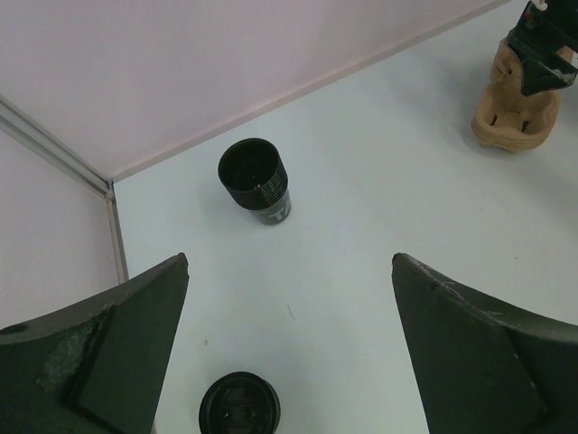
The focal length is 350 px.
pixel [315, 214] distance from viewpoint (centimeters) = 59.8
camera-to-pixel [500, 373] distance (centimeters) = 7.2
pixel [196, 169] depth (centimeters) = 69.4
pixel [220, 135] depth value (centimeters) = 71.9
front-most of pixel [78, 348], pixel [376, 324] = pixel [78, 348]
